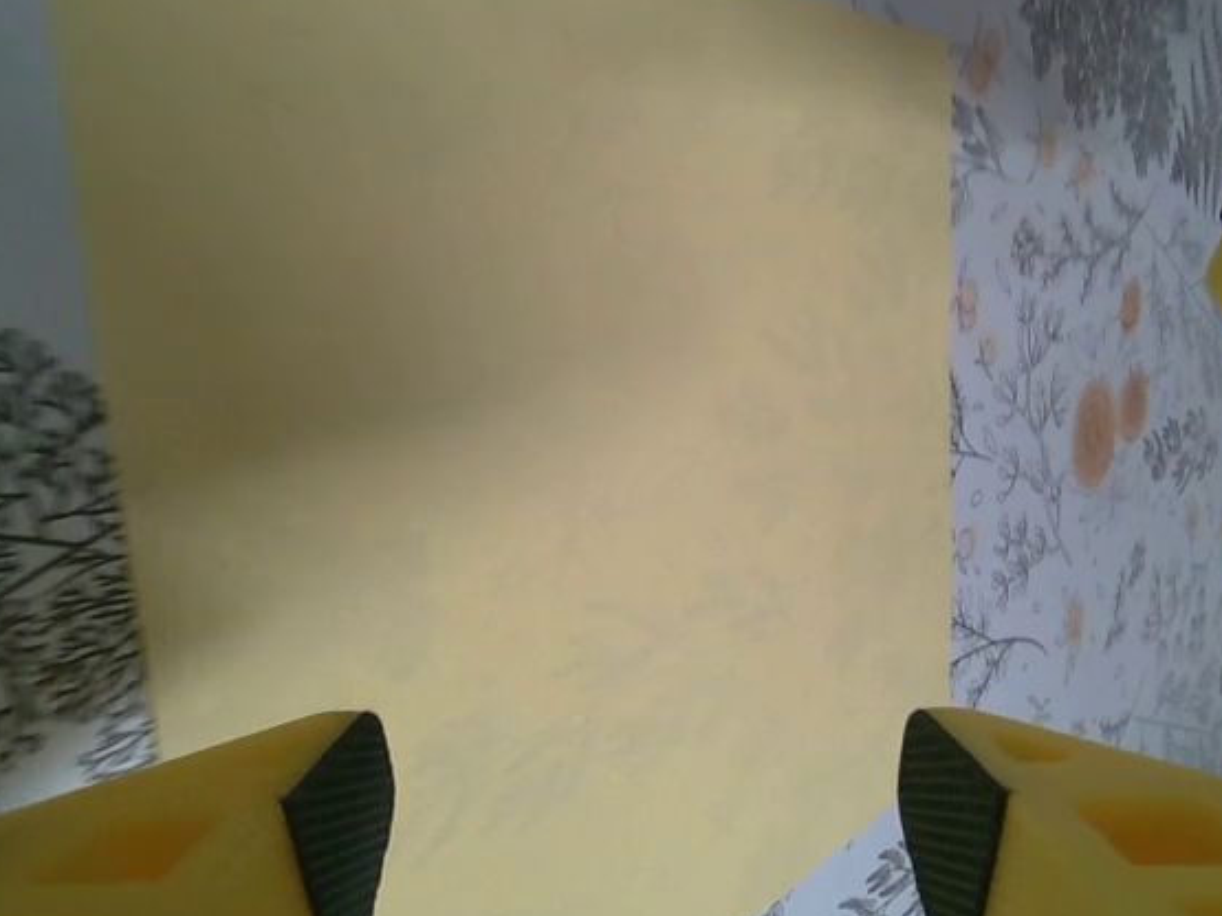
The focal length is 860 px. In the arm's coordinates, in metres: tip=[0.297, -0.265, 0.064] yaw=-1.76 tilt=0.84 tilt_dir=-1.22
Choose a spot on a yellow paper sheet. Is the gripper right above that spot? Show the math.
Yellow paper sheet: at (516, 236)
Going straight down, the gripper lands at: (424, 655)
Gap right in the image ≈ 0.017 m
Gap up in the image ≈ 0.063 m
Image right, in the arm's axes = (cos(yaw), sin(yaw)) = (cos(-1.76), sin(-1.76)) = (-0.188, -0.982)
Image up, in the arm's axes = (-sin(yaw), cos(yaw)) = (0.982, -0.188)
Move = gap right · image right + gap up · image up = 0.017 · (-0.188, -0.982) + 0.063 · (0.982, -0.188) = (0.059, -0.029) m
Target = tip + move = (0.297, -0.265) + (0.059, -0.029) = (0.356, -0.294) m
Length of the move = √(0.059² + (-0.029)²) = 0.066 m
Lined up (within 0.02 m)? 0.066 ≥ 0.02, so no
